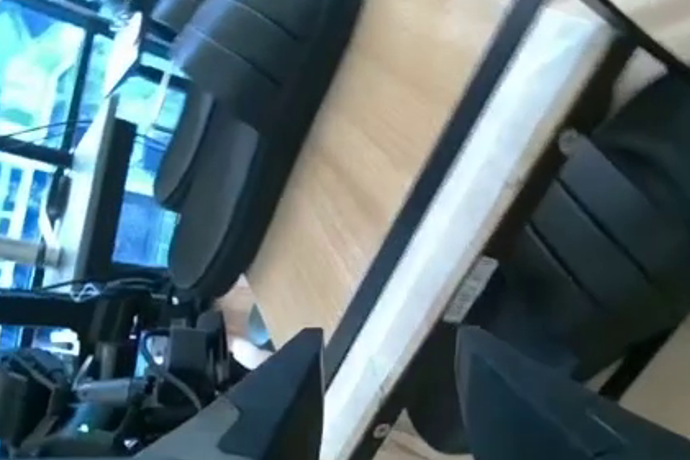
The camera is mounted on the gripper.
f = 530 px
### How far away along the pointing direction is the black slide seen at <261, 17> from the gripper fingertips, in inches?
8 inches

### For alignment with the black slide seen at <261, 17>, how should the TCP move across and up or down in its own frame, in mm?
57 millimeters left, then 78 millimeters up

